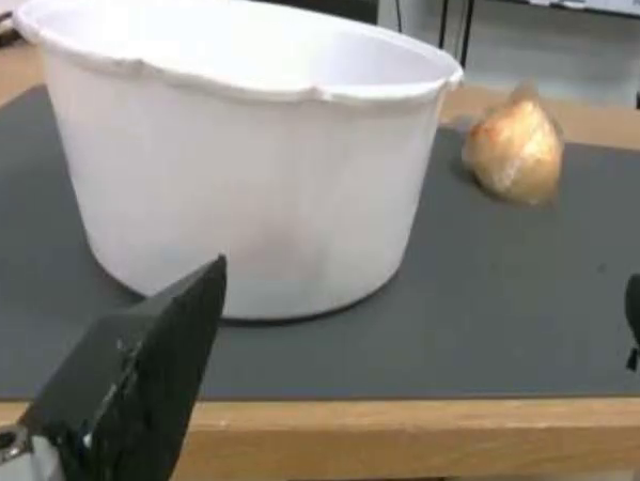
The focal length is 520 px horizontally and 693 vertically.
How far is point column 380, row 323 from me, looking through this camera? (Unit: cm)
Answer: 28.5 centimeters
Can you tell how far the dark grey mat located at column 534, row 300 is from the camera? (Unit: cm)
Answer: 31.7 centimeters
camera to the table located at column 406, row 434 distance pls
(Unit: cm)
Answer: 23.3 centimeters
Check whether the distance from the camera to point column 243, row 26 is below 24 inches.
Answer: yes
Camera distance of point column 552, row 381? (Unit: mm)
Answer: 257 millimeters
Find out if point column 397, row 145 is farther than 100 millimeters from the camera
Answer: yes
